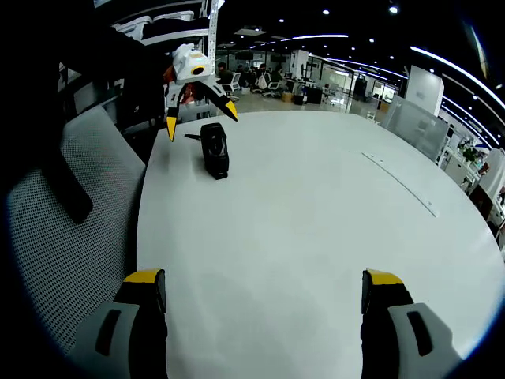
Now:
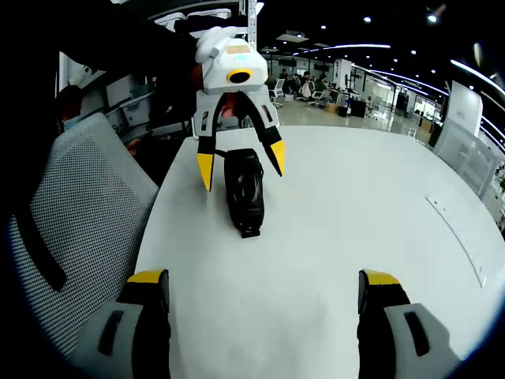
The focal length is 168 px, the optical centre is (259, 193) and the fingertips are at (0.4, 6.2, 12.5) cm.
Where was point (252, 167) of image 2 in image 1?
[219, 132]
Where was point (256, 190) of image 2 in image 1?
[223, 146]
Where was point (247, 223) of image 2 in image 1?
[219, 171]
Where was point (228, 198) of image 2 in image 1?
[204, 155]
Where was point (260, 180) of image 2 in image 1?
[225, 140]
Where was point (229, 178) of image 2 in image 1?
[204, 140]
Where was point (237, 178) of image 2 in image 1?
[211, 137]
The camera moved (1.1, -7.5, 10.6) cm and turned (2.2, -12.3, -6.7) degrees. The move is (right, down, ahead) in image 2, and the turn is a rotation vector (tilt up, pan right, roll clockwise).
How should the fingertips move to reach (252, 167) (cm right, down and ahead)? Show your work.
In image 1: (219, 132)
Lens distortion: too large to triangulate
Estimated depth ≈ 19.3 cm
Right of the camera = (x - centre x) × depth / focal length = (252 - 259) × 19.3 / 168 = -0.8 cm
Down from the camera = (y - centre y) × depth / focal length = (167 - 193) × 19.3 / 168 = -3.0 cm
Offset = (right, down, depth) - fingertips = (-0.8, -3.0, 19.3) - (0.4, 6.2, 12.5) = (-1.2, -9.2, 6.8) cm
Between the fingers? no
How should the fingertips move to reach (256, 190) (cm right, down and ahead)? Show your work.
In image 1: (223, 146)
Lens distortion: too large to triangulate
Estimated depth ≈ 19.6 cm
Right of the camera = (x - centre x) × depth / focal length = (256 - 259) × 19.6 / 168 = -0.4 cm
Down from the camera = (y - centre y) × depth / focal length = (190 - 193) × 19.6 / 168 = -0.4 cm
Offset = (right, down, depth) - fingertips = (-0.4, -0.4, 19.6) - (0.4, 6.2, 12.5) = (-0.8, -6.6, 7.1) cm
Between the fingers? no
